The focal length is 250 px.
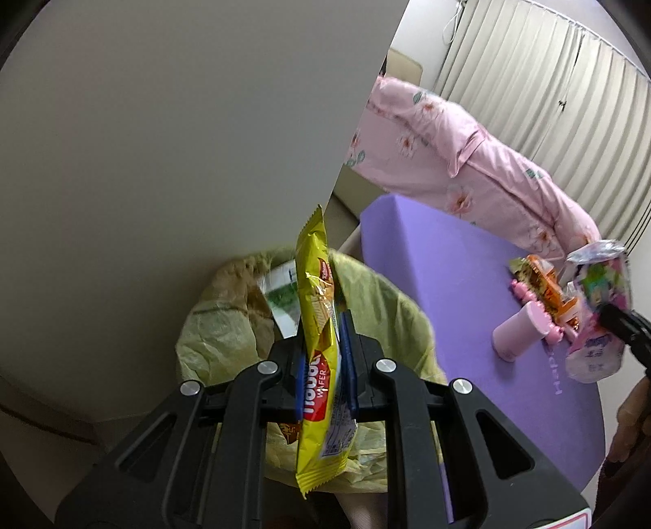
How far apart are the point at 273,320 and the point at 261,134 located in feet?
0.52

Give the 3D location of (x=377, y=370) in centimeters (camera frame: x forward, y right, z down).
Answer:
(7.2, 1.7, 3.4)

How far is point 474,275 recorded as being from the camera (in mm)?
337

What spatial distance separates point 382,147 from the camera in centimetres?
97.1

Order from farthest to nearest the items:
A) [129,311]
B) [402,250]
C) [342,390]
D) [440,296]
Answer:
[402,250] > [440,296] > [129,311] > [342,390]

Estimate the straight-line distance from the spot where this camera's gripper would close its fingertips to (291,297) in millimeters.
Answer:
103

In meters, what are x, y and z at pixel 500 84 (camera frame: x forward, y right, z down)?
(1.582, 1.816, -1.809)

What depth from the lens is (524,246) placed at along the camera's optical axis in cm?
58.3

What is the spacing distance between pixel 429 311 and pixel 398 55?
258.2cm

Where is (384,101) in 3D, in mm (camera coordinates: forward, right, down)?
(846, 249, -643)

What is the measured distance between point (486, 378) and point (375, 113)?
1063mm

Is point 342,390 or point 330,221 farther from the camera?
point 330,221

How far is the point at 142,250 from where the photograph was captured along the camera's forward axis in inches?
5.95

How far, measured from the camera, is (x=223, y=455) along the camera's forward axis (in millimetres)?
41

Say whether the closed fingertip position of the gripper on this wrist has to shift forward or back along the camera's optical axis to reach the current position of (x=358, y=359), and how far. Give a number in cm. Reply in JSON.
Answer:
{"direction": "back", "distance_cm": 5.0}

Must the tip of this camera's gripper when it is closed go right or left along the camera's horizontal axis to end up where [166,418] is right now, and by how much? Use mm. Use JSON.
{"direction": "left", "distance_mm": 43}

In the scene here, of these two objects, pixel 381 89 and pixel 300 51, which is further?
pixel 381 89

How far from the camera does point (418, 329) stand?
9.12 inches

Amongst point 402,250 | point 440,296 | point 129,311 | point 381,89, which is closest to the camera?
point 129,311

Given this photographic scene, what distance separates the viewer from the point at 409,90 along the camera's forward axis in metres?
0.73

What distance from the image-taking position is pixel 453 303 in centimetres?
27.8

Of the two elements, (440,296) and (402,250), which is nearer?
(440,296)

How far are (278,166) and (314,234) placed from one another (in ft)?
0.30

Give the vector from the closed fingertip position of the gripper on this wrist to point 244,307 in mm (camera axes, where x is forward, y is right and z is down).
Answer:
(52, -60, 1)

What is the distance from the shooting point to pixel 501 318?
287mm

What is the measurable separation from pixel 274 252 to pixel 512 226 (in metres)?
0.73

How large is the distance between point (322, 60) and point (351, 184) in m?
1.09
